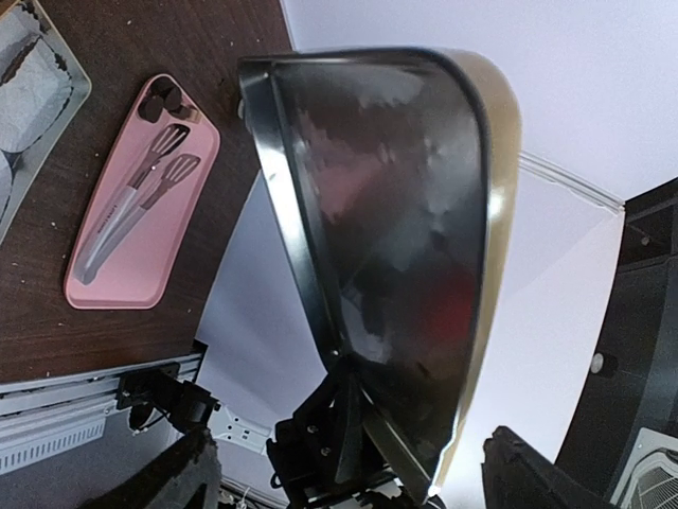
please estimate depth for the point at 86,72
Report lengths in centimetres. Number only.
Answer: 25.5
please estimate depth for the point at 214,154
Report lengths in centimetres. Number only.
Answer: 54.9
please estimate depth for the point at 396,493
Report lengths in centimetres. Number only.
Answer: 21.3
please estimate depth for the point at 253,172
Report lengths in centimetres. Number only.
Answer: 76.0
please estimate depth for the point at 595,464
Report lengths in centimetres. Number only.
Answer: 185.4
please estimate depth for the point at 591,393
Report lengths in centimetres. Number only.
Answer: 217.4
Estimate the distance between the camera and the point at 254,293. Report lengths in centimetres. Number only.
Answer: 81.2
